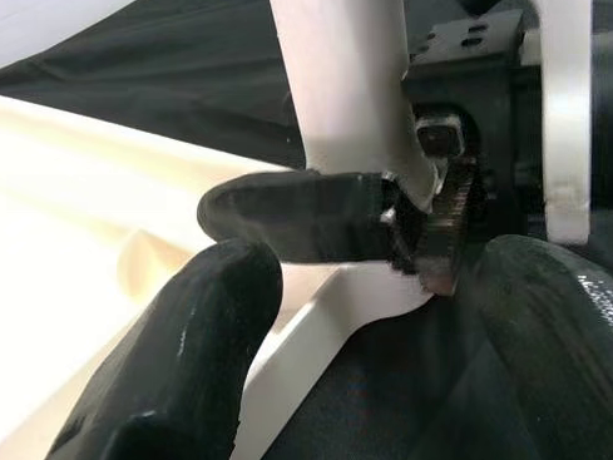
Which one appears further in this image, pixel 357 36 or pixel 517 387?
pixel 357 36

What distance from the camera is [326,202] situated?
117 millimetres

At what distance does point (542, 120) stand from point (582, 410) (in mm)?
70

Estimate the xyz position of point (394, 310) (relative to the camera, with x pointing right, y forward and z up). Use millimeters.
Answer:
(29, 168, -27)

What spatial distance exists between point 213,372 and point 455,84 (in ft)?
0.286

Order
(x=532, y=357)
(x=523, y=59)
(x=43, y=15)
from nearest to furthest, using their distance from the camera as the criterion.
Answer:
(x=532, y=357), (x=523, y=59), (x=43, y=15)

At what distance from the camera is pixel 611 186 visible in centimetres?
11.5

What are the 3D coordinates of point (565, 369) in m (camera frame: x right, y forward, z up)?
(0.034, 0.065, -0.018)

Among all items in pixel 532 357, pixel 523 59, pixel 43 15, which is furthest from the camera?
pixel 43 15

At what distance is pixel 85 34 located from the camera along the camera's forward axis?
465mm

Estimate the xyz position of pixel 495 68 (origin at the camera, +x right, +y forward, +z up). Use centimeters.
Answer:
(4.2, 11.1, 3.6)

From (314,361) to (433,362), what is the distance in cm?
3.7

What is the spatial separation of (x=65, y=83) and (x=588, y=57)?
41.6 cm

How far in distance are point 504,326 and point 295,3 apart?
9.4 centimetres

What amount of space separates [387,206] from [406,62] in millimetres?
49

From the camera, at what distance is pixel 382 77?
0.135 metres

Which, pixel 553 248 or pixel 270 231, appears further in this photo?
pixel 270 231

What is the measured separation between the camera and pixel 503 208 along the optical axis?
0.419 ft

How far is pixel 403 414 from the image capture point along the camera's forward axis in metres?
0.146

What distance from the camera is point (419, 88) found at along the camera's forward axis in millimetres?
124

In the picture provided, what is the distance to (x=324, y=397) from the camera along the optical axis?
0.155m

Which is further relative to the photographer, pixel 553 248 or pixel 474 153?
pixel 474 153

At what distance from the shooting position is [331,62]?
133 millimetres
